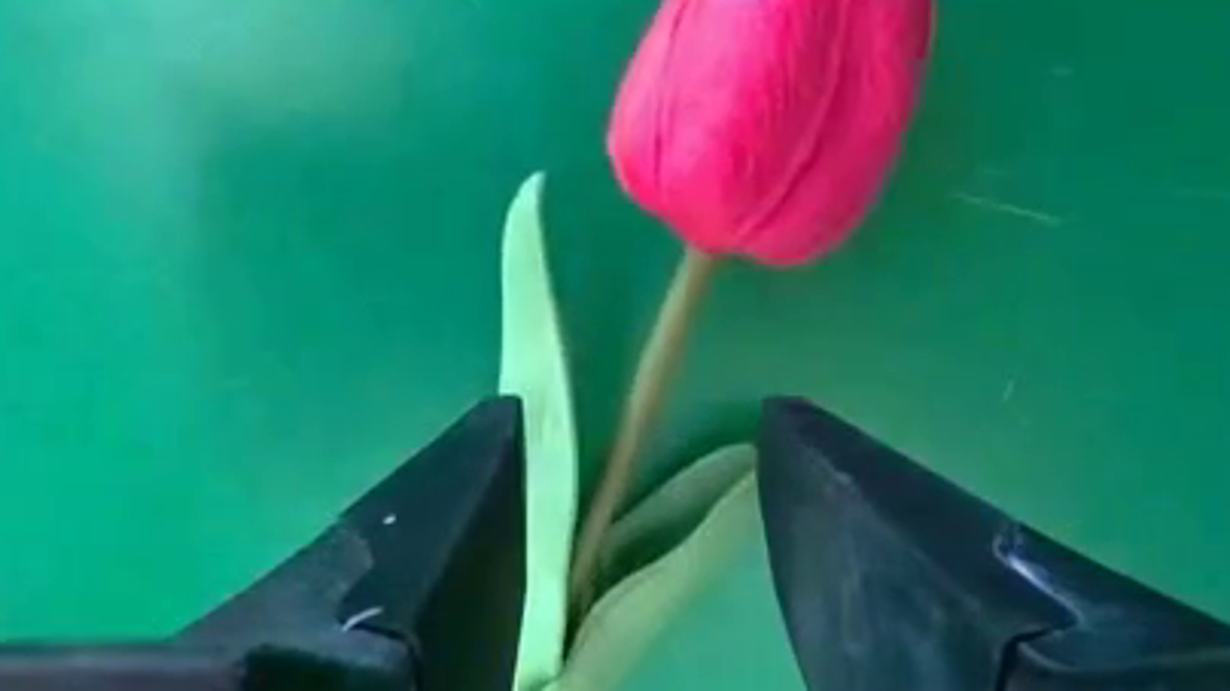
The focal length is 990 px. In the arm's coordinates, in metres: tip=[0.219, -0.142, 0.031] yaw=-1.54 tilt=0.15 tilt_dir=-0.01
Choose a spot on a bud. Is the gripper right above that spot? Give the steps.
Bud: pixel (777, 59)
Where the gripper would land: (627, 382)
Gap right in the picture ≈ 0.011 m
Gap up in the picture ≈ 0.042 m
Picture right, in the arm's axes = (cos(yaw), sin(yaw)) = (cos(-1.54), sin(-1.54)) = (0.031, -1.000)
Picture up, in the arm's axes = (-sin(yaw), cos(yaw)) = (1.000, 0.031)
Move = gap right · picture right + gap up · picture up = 0.011 · (0.031, -1.000) + 0.042 · (1.000, 0.031) = (0.042, -0.010) m
Goal = tip + move = (0.219, -0.142) + (0.042, -0.010) = (0.261, -0.152) m
Distance to move = √(0.042² + (-0.010)²) = 0.043 m
Lined up (within 0.02 m)? 0.043 ≥ 0.02, so no
